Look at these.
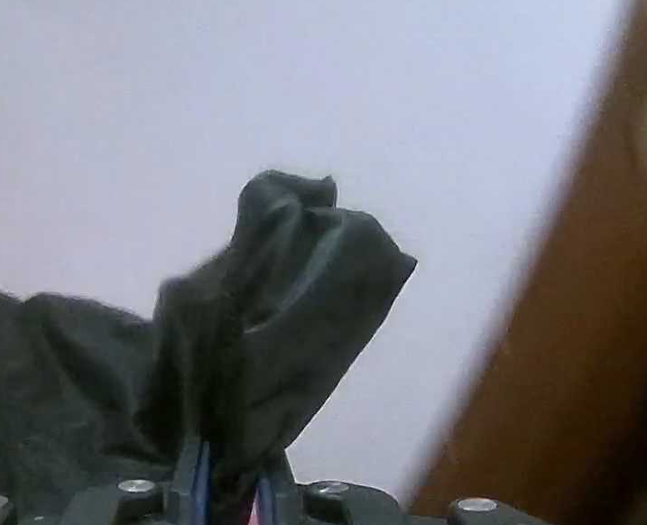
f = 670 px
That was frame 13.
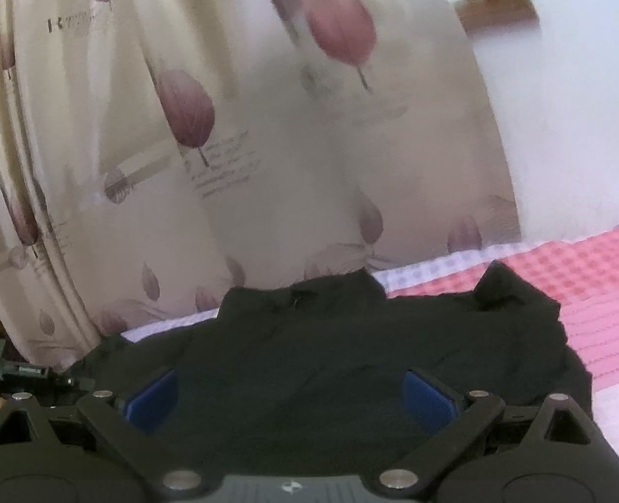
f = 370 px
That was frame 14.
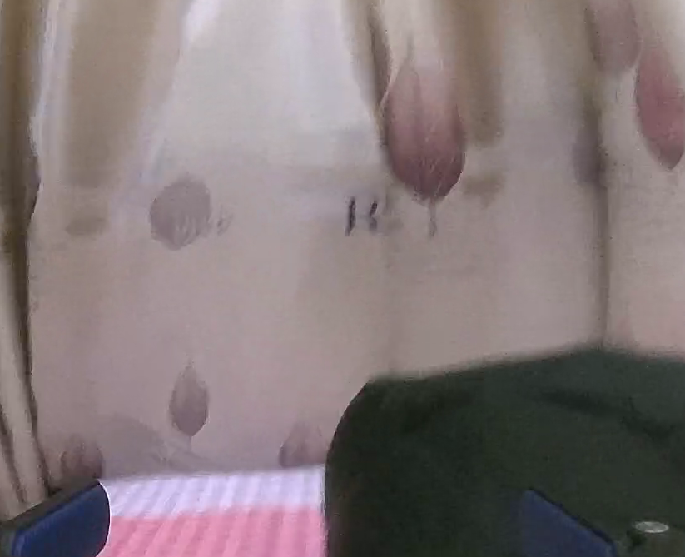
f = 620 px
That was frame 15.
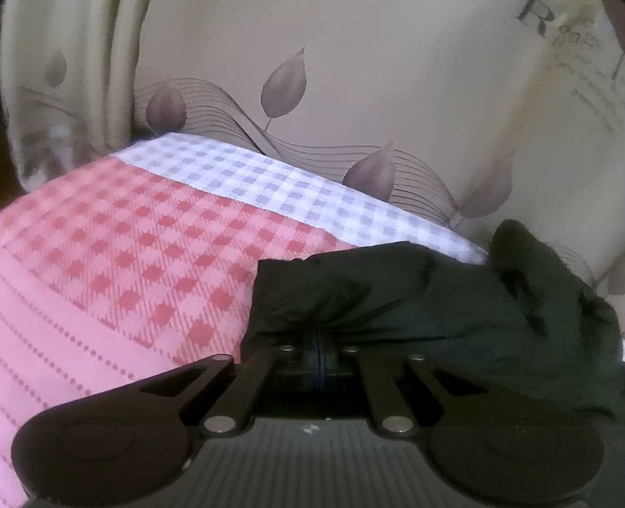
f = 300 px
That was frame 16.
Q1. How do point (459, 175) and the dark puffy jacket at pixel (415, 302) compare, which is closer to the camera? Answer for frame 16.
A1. The dark puffy jacket at pixel (415, 302)

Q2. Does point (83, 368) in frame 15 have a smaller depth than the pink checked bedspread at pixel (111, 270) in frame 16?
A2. No

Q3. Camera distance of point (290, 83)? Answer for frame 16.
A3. Roughly 31.1 centimetres

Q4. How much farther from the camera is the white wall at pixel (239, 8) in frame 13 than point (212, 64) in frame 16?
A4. 13.4 centimetres

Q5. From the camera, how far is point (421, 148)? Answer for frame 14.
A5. Roughly 49.2 centimetres

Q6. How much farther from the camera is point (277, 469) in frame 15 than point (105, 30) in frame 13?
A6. 32.8 centimetres

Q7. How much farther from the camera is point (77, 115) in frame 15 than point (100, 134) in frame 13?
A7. 23.3 centimetres

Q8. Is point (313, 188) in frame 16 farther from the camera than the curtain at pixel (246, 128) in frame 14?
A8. No

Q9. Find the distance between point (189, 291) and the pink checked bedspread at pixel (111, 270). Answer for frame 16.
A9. Roughly 5.8 centimetres

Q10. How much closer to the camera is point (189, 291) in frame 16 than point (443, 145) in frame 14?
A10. 31.3 centimetres

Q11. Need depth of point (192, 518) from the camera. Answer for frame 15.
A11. Roughly 59.5 centimetres

